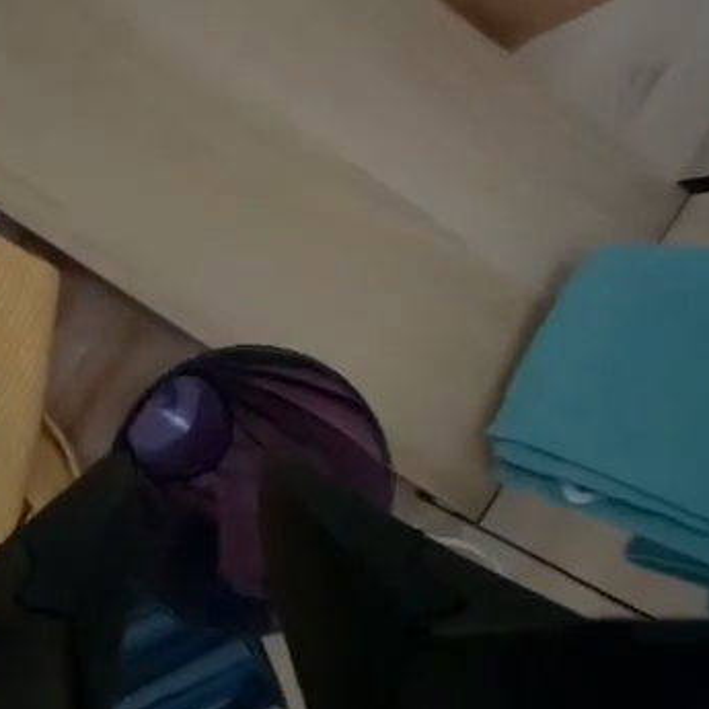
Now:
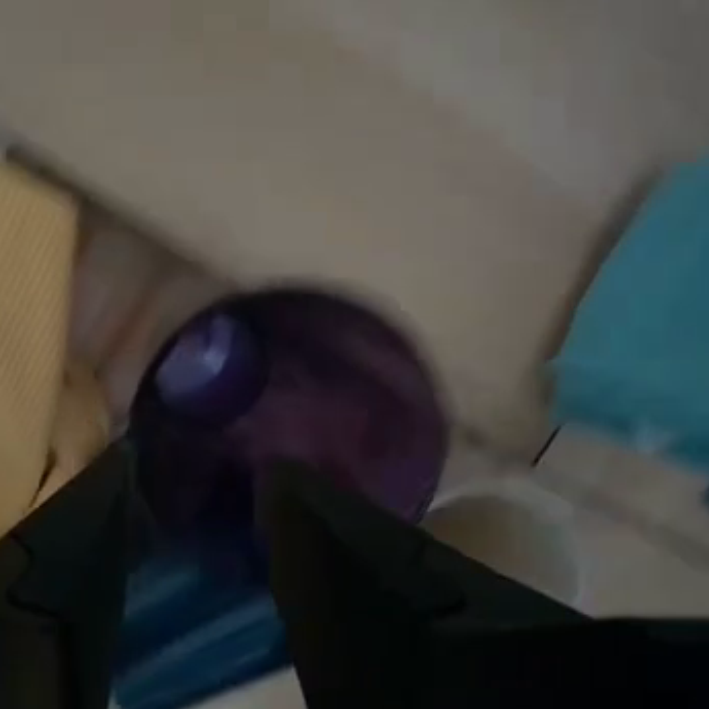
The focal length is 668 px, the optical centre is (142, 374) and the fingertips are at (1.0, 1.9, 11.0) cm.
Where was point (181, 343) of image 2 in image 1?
[152, 401]
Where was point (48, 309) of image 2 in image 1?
[28, 366]
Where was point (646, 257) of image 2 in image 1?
[570, 333]
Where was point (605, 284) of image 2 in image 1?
[536, 357]
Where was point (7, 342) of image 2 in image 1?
out of view
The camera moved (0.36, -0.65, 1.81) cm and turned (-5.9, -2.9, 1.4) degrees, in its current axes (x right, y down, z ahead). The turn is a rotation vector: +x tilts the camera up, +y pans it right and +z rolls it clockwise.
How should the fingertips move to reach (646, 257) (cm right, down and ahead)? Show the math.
Match in image 1: (570, 333)
Lens distortion: small
With the camera's turn undone = (570, 333) rotated by (5.9, 2.9, -1.4) degrees = (623, 249)
Disparity in x = 623 − 646 = -23 px
Pixels from centre = 623 − 142 = 481 px
Depth = (focal length × move right − pixels from centre × move ahead) / disparity = (668 × 0.36 − 481 × 1.81) / (-23) = (240.48 − 870.61) / (-23) = -630.13 / (-23) = 27.4 cm
Right of the camera ≈ 21.0 cm
Down from the camera ≈ -4.9 cm
Offset = (right, down, depth) − fingertips = (21.0, -4.9, 27.4) − (1.0, 1.9, 11.0) = (20.0, -6.8, 16.4) cm
If I closed now, would that point be between the fingertips? no
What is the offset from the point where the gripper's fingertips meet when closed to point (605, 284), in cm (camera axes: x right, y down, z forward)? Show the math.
Match in image 1: (536, 357)
Lens distortion: small
With the camera's turn undone = (536, 357) rotated by (5.9, 2.9, -1.4) degrees = (585, 276)
Disparity in x = 585 − 605 = -20 px
Pixels from centre = 585 − 142 = 443 px
Depth = (focal length × move right − pixels from centre × move ahead) / disparity = (668 × 0.36 − 443 × 1.81) / (-20) = (240.48 − 801.83) / (-20) = -561.35 / (-20) = 28.1 cm
Right of the camera ≈ 19.7 cm
Down from the camera ≈ -3.8 cm
Offset = (right, down, depth) − fingertips = (19.7, -3.8, 28.1) − (1.0, 1.9, 11.0) = (18.7, -5.7, 17.1) cm
If I closed now, would that point be between the fingertips? no
